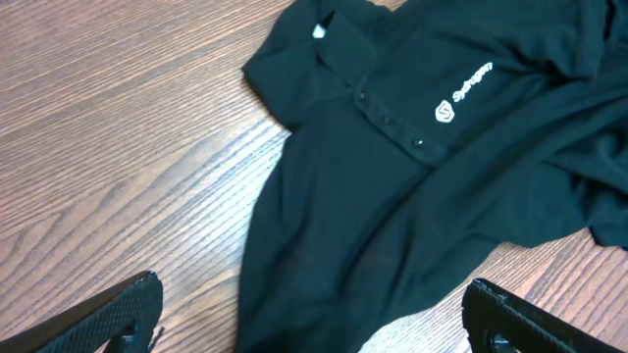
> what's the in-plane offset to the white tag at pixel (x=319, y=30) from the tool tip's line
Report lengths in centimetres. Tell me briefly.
Move 0.5 centimetres right and 6.3 centimetres up to align with the white tag at pixel (x=319, y=30).
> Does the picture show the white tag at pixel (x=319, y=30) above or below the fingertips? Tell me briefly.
The white tag at pixel (x=319, y=30) appears above the fingertips in the picture.
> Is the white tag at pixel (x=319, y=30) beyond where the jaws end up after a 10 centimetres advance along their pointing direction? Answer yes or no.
Yes
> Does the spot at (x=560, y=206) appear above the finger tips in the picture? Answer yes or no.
Yes.
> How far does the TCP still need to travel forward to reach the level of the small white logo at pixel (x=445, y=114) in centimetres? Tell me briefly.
The small white logo at pixel (x=445, y=114): 25.6 centimetres.
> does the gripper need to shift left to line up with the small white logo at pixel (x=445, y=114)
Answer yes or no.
No
